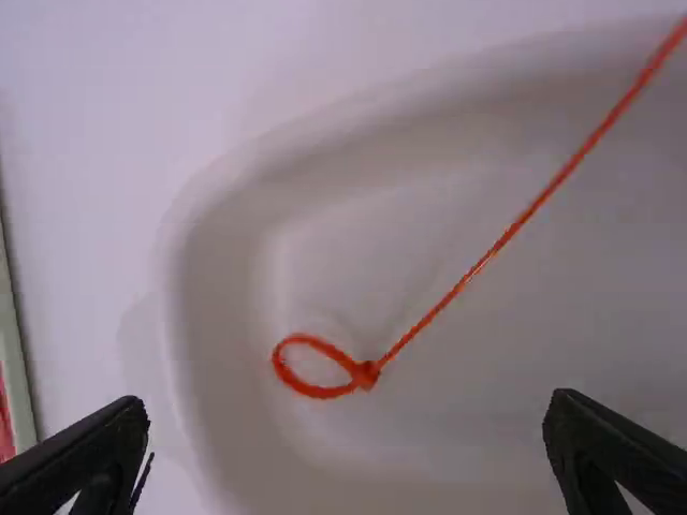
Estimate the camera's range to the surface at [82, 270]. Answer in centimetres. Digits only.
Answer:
23.3
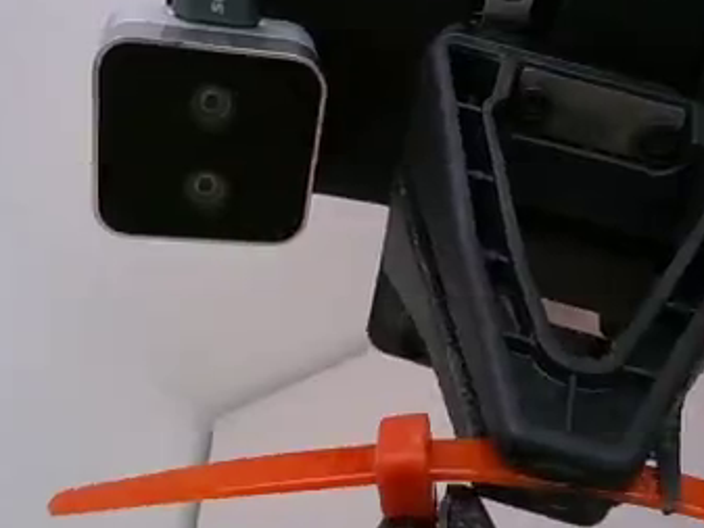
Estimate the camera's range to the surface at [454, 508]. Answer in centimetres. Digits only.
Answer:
8.6
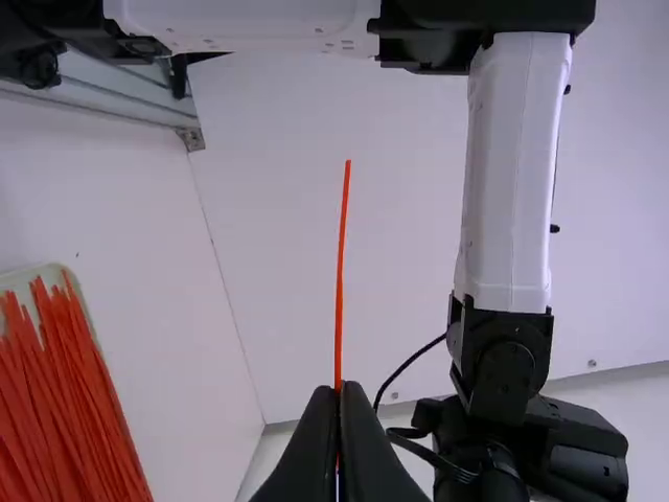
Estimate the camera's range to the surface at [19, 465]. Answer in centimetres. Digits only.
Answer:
33.5
